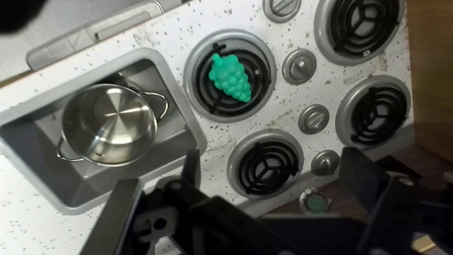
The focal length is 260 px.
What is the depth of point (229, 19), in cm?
33.6
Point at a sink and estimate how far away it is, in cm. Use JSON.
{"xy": [42, 157], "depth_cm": 39.0}
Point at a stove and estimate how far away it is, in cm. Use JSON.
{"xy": [288, 101], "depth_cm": 39.4}
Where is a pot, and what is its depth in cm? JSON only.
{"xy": [109, 124], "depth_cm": 38.7}
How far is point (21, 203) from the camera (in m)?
0.386
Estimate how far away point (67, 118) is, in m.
0.365
